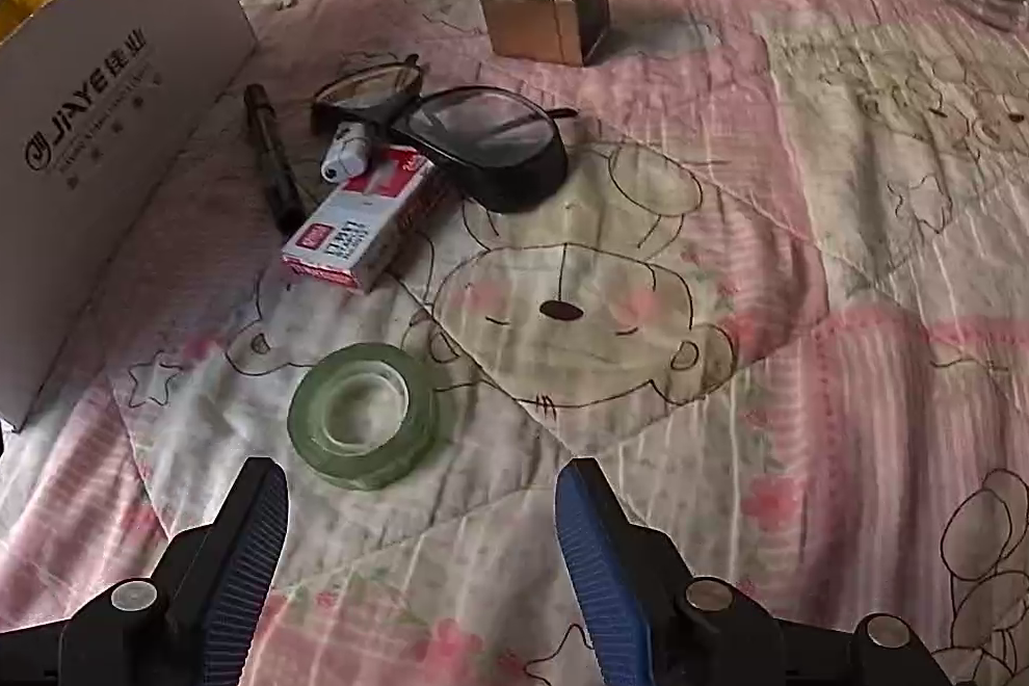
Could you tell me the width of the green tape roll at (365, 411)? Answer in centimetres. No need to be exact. Roughly 5 centimetres
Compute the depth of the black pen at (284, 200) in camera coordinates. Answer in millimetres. Roughly 272 millimetres
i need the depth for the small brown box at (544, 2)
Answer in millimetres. Roughly 277 millimetres
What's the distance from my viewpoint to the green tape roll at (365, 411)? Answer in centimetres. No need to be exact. Roughly 21 centimetres
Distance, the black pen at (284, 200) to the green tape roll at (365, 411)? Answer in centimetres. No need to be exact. Roughly 11 centimetres
